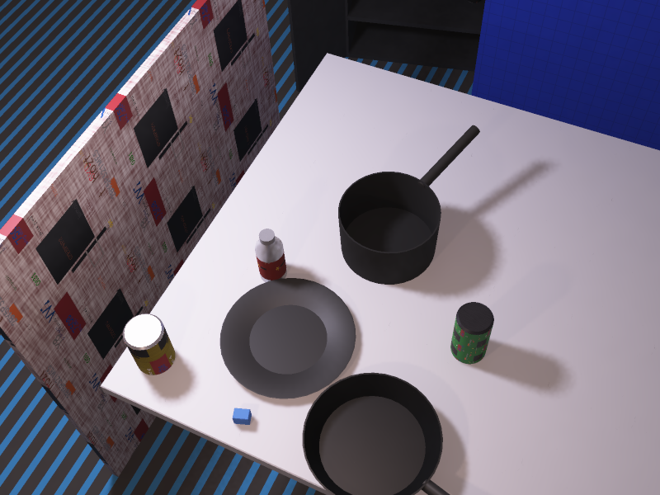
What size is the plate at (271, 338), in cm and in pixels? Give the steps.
Physical span ≈ 25.6 cm
Opposite edges: (220, 338), (355, 338)
Span in the image = 355 - 220 = 135 px
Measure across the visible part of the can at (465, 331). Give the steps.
Physical span ≈ 6.4 cm
Opposite edges: (453, 328), (489, 337)
Span in the image = sqrt((489 - 453)^2 + (337 - 328)^2) = 37 px
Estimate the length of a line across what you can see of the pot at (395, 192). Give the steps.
Physical span ≈ 17.7 cm
Opposite edges: (358, 179), (441, 210)
Span in the image = sqrt((441 - 358)^2 + (210 - 179)^2) = 89 px
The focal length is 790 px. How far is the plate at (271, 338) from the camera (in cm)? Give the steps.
Distance = focal length * physical span / span in the image = 790 * 25.6 / 135 = 149.8 cm
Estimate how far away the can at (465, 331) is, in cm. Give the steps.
Distance = focal length * physical span / span in the image = 790 * 6.4 / 37 = 136.6 cm
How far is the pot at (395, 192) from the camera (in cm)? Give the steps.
Distance = focal length * physical span / span in the image = 790 * 17.7 / 89 = 157.1 cm
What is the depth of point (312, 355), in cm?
148.4
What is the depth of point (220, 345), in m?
1.491
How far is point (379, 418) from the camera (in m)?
1.408
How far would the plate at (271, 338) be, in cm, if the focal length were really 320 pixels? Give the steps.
Distance = focal length * physical span / span in the image = 320 * 25.6 / 135 = 60.7 cm
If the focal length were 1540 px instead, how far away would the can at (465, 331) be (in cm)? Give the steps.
Distance = focal length * physical span / span in the image = 1540 * 6.4 / 37 = 266.4 cm
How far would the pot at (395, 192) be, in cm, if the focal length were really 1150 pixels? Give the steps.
Distance = focal length * physical span / span in the image = 1150 * 17.7 / 89 = 228.7 cm
